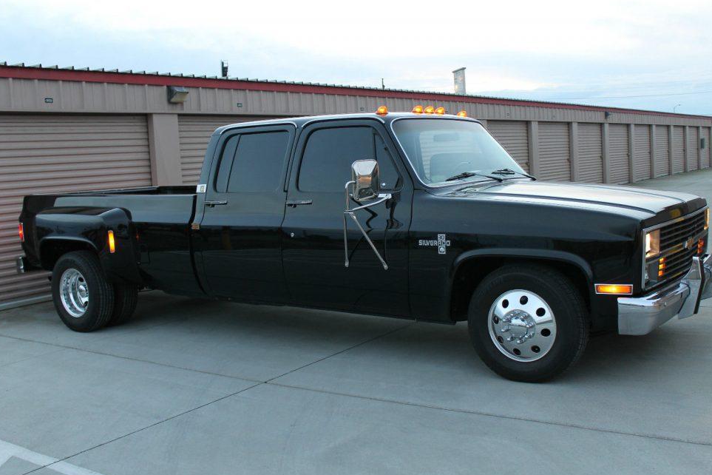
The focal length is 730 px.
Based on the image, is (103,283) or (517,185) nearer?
(517,185)

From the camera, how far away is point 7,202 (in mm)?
9341

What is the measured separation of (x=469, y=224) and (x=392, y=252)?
26.6 inches

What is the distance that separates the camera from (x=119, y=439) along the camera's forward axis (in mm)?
4484

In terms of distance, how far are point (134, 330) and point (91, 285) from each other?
659mm

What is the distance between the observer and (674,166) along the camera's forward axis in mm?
38405

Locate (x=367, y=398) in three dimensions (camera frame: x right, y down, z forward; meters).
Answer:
(0.08, 1.11, 5.03)

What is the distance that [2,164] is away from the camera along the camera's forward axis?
927 centimetres

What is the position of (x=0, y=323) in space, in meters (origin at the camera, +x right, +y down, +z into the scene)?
(-4.08, 0.99, 8.37)

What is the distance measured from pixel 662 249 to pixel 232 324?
4435mm

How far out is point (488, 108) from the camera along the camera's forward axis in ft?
67.9

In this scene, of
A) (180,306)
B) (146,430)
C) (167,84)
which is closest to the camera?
(146,430)

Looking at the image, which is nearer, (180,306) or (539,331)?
(539,331)

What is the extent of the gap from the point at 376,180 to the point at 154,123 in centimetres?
669

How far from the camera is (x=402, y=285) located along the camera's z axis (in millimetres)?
5523

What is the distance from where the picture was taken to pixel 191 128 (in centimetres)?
1179

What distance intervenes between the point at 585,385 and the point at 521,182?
1.78 m

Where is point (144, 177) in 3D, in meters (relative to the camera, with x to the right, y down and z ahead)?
(-3.21, -0.92, 11.06)

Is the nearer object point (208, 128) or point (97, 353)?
point (97, 353)

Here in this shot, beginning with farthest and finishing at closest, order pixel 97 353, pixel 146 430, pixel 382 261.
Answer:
pixel 97 353 → pixel 382 261 → pixel 146 430

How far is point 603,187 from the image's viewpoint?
19.4 ft

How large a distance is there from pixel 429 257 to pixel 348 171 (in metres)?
1.06

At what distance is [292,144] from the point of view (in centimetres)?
626
